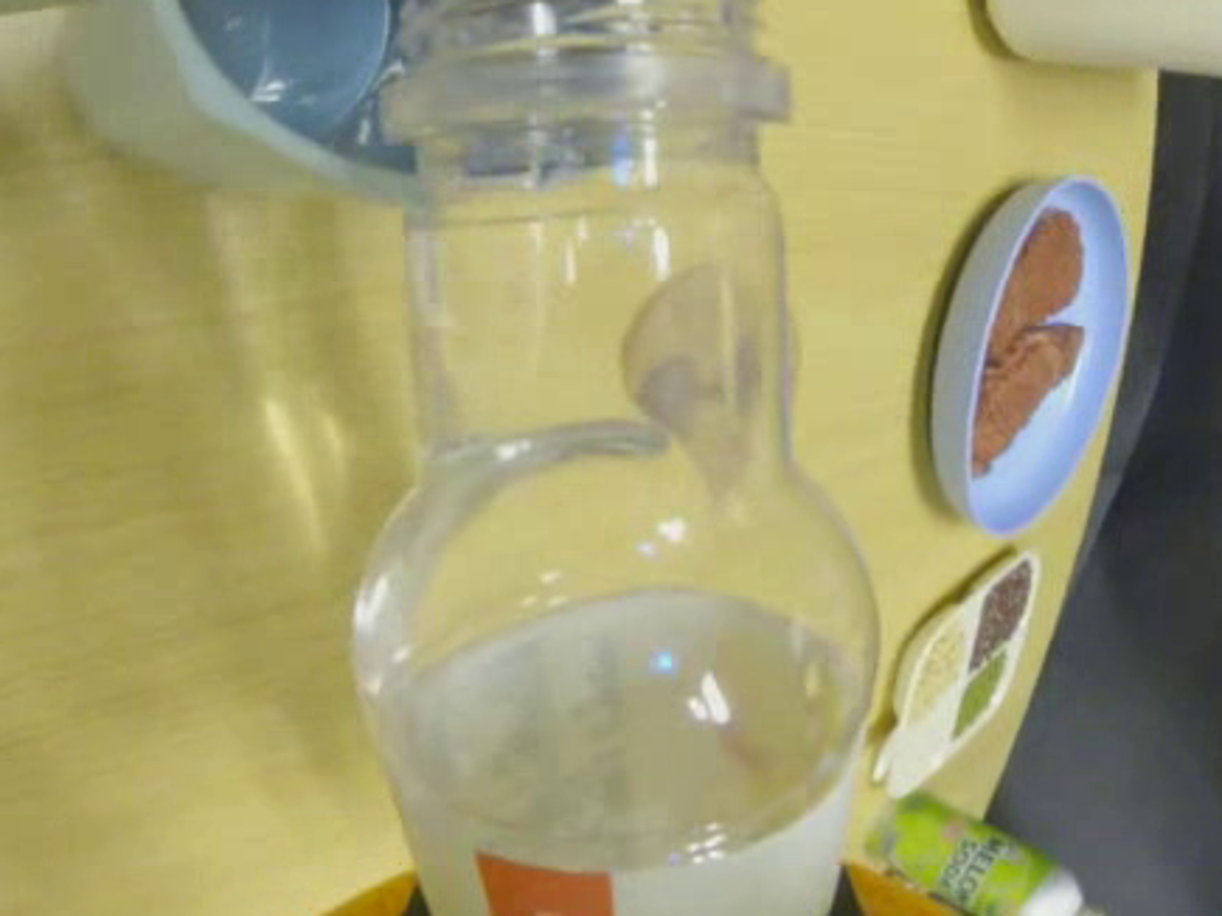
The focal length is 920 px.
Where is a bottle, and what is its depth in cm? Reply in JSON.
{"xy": [619, 599], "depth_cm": 8.6}
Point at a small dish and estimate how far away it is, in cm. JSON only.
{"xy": [995, 493], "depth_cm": 45.0}
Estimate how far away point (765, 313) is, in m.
0.09
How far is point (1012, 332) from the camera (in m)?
0.41
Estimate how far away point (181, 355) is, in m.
0.19
